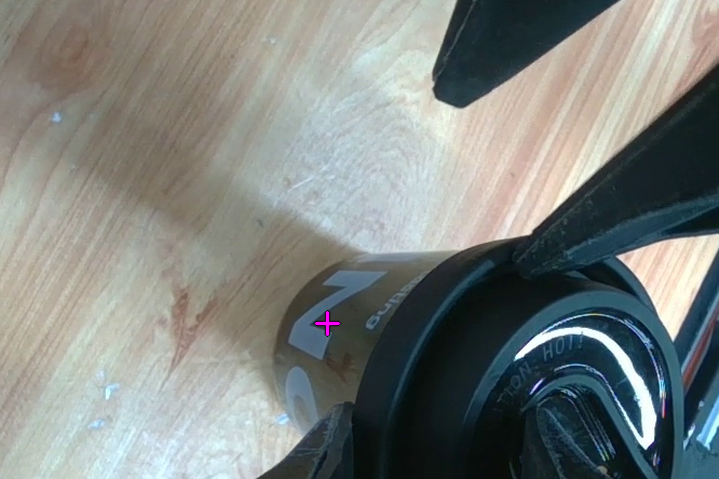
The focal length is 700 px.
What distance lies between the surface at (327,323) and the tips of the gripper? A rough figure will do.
Approximately 5 centimeters.

